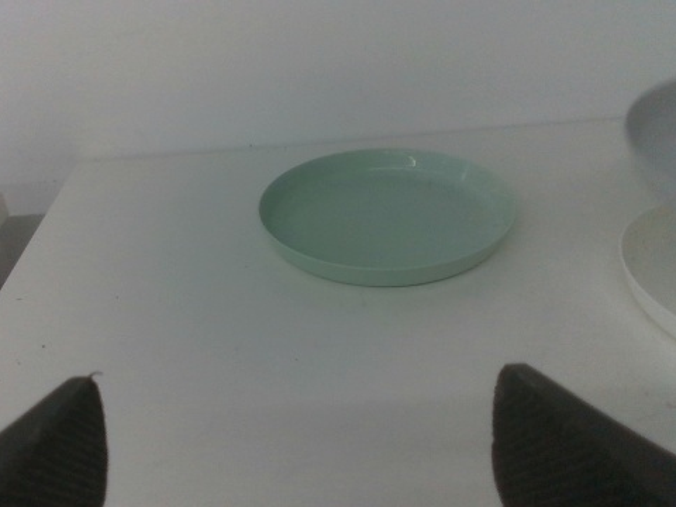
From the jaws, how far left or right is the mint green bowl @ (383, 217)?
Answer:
right by 3.0 inches
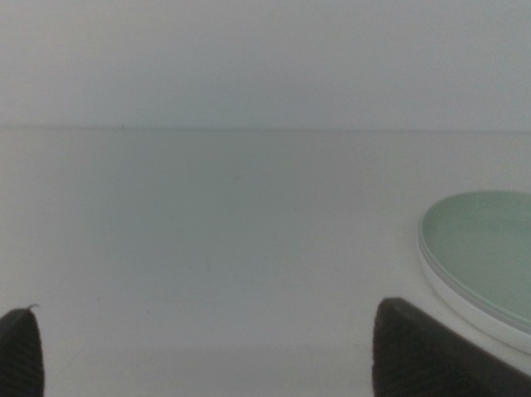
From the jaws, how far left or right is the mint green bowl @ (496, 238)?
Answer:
right by 9.5 inches
